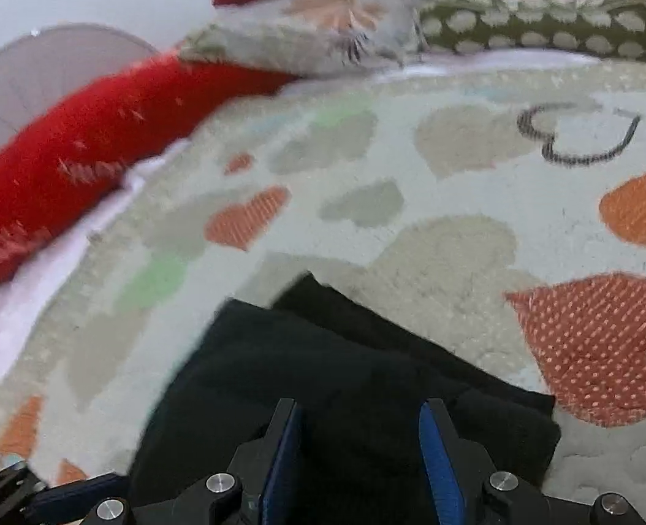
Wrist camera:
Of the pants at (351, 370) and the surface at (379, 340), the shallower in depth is the pants at (351, 370).
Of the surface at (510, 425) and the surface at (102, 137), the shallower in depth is the surface at (510, 425).
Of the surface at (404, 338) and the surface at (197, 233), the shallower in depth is the surface at (404, 338).
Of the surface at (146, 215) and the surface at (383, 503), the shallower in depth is the surface at (383, 503).
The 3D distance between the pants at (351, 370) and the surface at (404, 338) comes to 2.0 inches.
